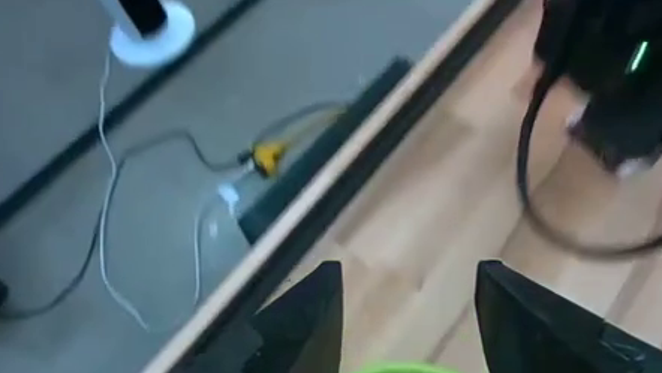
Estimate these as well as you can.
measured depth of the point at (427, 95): 47 cm
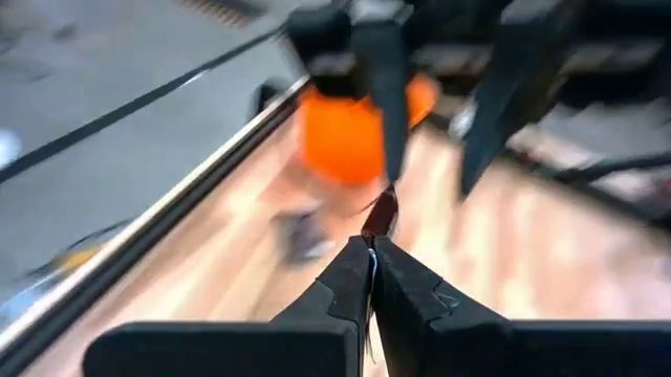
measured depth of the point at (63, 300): 31 cm
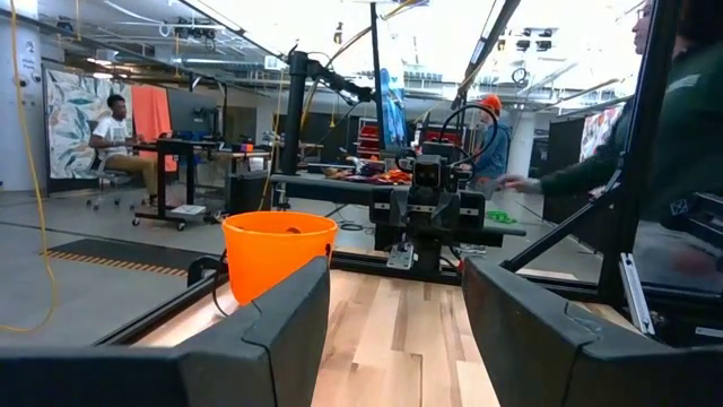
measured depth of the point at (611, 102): 486 cm
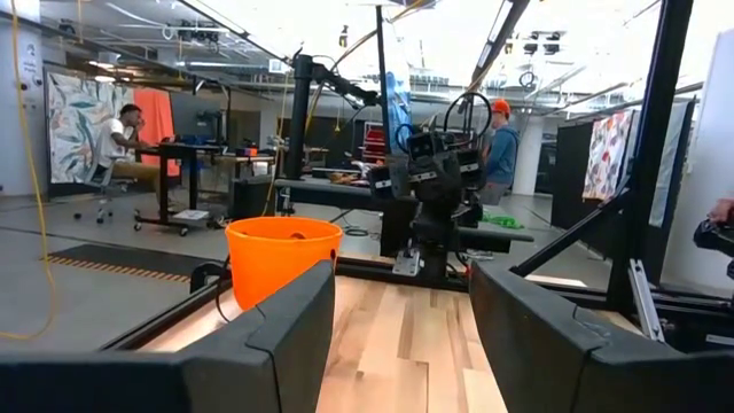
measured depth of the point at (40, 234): 369 cm
